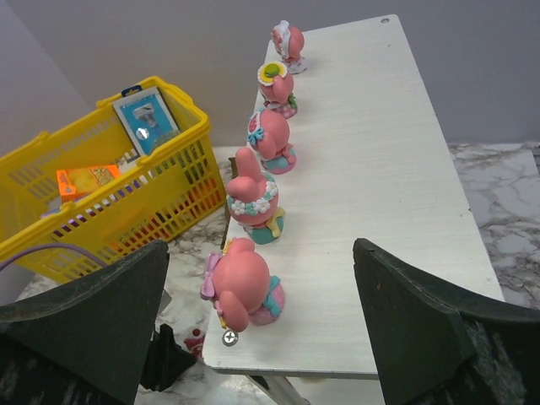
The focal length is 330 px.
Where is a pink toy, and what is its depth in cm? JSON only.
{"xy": [246, 295], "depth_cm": 19.8}
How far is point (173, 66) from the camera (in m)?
0.814
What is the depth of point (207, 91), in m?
0.850
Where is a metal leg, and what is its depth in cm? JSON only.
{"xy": [278, 388], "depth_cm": 33.9}
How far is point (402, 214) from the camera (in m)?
0.264
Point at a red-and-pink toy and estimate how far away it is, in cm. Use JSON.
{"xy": [288, 38], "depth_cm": 40.7}
